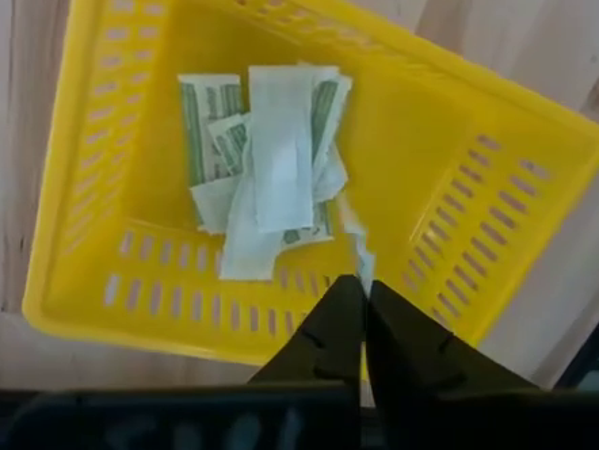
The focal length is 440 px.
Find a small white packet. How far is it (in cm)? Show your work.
Position in the image: (216, 191)
Edge pixels: (213, 180), (226, 227)
Size in the image = √((226 − 213)² + (227 − 180)²) = 49 px
True size ≈ 2.0 cm
Distance = focal length × true size ÷ size in the image = 440 × 2.0 ÷ 49 = 18.0 cm
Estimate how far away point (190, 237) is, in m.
0.176
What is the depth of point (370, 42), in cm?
11.6
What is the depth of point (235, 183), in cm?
17.1
